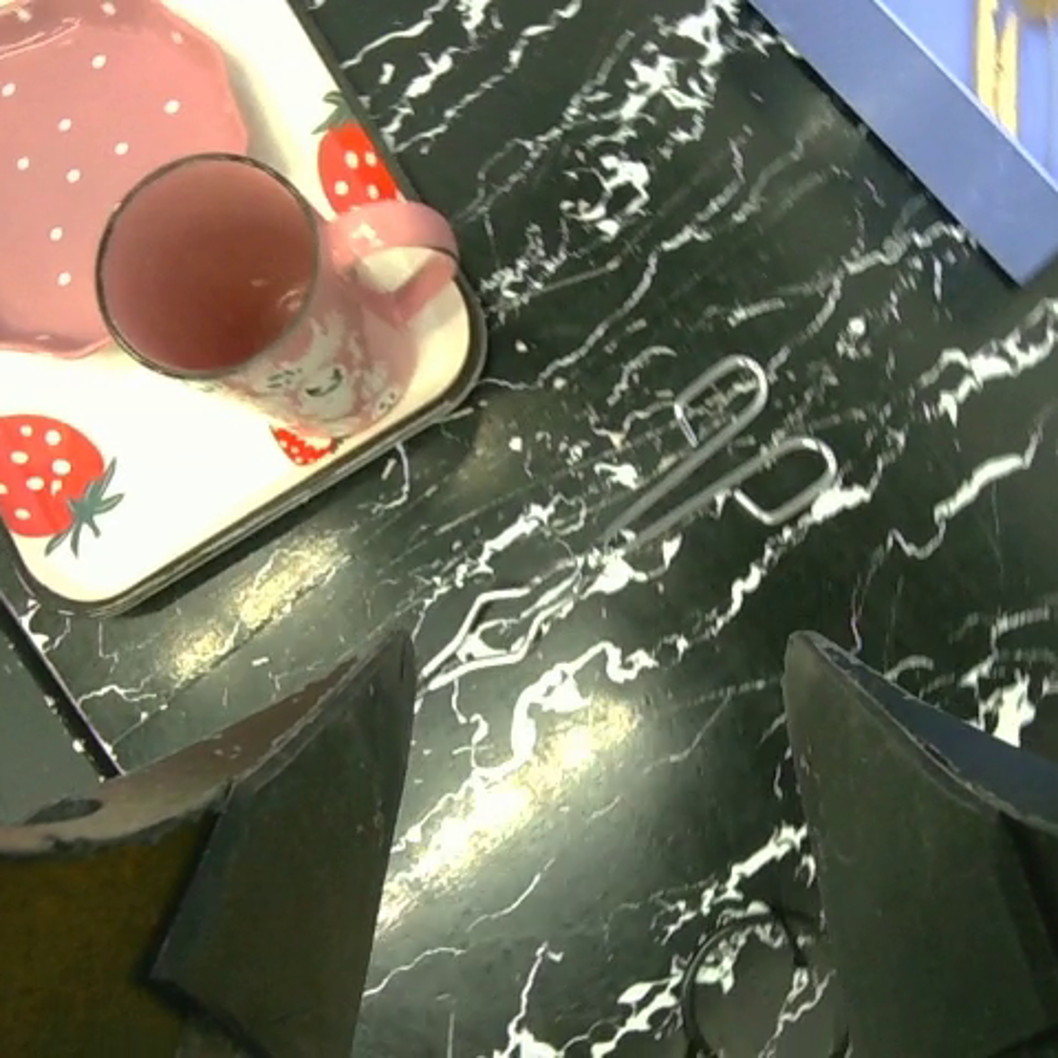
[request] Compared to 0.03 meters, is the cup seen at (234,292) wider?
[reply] Yes
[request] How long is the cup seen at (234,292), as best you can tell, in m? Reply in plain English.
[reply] The longest measurement of the cup seen at (234,292) is around 0.133 meters.
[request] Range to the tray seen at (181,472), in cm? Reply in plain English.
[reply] From where the picture was taken, the tray seen at (181,472) is about 43.3 centimeters away.
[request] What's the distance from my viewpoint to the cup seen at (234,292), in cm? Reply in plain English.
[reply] The cup seen at (234,292) lies at roughly 37.5 centimeters from the camera.
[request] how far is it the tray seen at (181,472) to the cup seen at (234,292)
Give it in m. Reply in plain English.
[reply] The segment joining the tray seen at (181,472) and the cup seen at (234,292) has a length of 0.108 meters.
